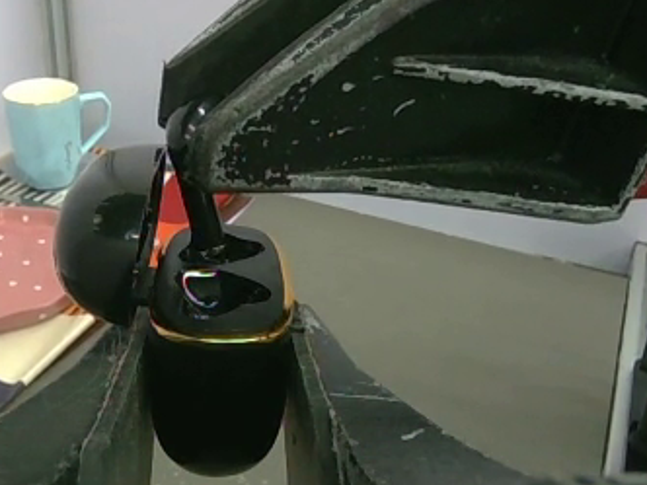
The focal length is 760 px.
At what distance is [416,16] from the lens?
123 millimetres

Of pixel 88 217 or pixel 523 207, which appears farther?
pixel 523 207

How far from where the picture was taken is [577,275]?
773 mm

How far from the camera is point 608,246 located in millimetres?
839

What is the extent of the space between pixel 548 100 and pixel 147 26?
2.808ft

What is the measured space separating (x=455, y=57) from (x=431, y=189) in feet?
0.08

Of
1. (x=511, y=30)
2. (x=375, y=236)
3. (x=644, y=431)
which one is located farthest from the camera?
(x=375, y=236)

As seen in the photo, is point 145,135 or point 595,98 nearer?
point 595,98

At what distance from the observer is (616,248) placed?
0.84 metres

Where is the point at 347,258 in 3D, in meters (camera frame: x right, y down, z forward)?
(0.022, 0.015, 0.768)

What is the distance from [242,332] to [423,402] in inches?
19.42

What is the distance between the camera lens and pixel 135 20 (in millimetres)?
923

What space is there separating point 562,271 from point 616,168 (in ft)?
2.16

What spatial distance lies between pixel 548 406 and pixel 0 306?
453 millimetres

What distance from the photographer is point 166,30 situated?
91.0cm

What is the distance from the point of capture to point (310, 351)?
0.12 m

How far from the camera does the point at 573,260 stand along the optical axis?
0.85 meters

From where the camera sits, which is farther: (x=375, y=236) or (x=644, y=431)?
(x=375, y=236)

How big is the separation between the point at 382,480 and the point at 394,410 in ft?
0.08

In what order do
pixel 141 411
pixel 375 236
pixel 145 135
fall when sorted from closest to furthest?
pixel 141 411 → pixel 375 236 → pixel 145 135

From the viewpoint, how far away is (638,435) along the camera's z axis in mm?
553

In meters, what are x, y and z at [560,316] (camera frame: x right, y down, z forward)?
(0.207, 0.065, 0.710)

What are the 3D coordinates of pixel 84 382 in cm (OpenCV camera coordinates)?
(-3.2, 1.9, 10.0)
